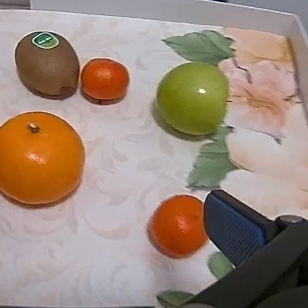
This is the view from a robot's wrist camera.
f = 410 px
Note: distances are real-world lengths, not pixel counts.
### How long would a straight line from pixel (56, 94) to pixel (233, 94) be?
around 15.3 cm

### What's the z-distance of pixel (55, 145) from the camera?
around 24.2 cm

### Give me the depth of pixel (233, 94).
around 36.1 cm

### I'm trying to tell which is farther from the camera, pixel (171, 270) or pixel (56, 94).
pixel (56, 94)

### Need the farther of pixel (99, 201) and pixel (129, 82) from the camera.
pixel (129, 82)

